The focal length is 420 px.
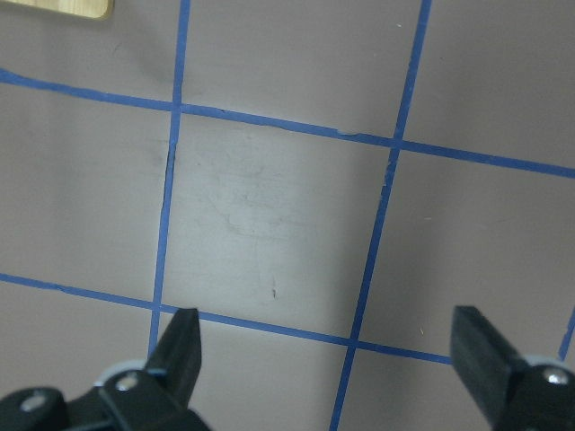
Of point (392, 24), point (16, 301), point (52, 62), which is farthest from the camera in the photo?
point (16, 301)

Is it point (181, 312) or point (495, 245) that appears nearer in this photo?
point (181, 312)

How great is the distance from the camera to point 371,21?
1.375 feet

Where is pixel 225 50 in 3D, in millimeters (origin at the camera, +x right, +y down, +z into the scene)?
(-71, -169, 434)

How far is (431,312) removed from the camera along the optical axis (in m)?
0.482

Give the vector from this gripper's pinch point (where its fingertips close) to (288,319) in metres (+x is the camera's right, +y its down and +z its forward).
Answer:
(-0.019, 0.085, 0.335)

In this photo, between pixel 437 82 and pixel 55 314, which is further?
pixel 55 314

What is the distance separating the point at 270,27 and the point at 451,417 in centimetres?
49.4

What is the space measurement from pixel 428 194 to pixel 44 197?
0.432 m

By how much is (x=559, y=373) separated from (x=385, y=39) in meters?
0.390

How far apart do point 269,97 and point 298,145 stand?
59 mm

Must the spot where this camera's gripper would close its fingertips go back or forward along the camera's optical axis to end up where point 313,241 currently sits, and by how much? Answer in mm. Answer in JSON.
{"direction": "forward", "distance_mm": 313}

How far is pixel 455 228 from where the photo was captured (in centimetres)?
45.9

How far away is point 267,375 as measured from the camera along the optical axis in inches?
20.17

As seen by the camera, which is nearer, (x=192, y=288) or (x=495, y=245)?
(x=495, y=245)

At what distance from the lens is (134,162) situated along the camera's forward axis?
18.32 inches

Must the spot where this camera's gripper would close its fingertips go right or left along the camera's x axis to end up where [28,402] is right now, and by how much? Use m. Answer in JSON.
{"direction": "left", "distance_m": 0.070}

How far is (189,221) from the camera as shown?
47.6 centimetres

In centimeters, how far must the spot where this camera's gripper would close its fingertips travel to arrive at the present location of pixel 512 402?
8.4

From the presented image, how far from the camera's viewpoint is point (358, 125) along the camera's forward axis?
17.39 inches

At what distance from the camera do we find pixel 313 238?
472 mm

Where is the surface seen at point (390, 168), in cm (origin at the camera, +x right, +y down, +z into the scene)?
(10.2, -4.9, 44.9)

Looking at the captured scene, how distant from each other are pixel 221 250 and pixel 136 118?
172 mm

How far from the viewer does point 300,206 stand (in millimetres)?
465

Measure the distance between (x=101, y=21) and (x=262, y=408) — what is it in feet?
1.570

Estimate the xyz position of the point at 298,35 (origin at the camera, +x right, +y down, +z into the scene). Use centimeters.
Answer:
(0.4, -18.1, 42.6)

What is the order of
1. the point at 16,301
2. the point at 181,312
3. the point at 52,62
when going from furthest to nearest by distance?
the point at 16,301, the point at 52,62, the point at 181,312
